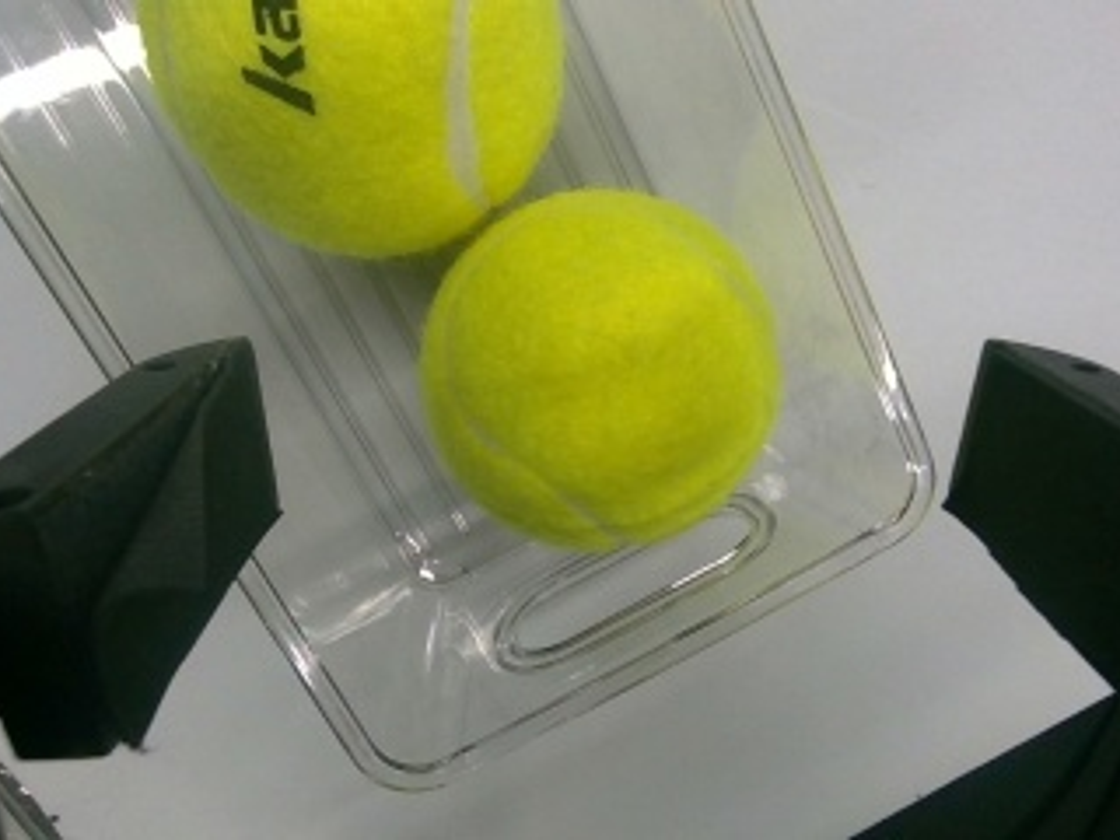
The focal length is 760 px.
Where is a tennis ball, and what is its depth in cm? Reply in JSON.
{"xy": [362, 113], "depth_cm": 10.5}
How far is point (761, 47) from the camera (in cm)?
17.4
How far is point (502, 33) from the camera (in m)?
0.108
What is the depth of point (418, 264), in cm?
17.1
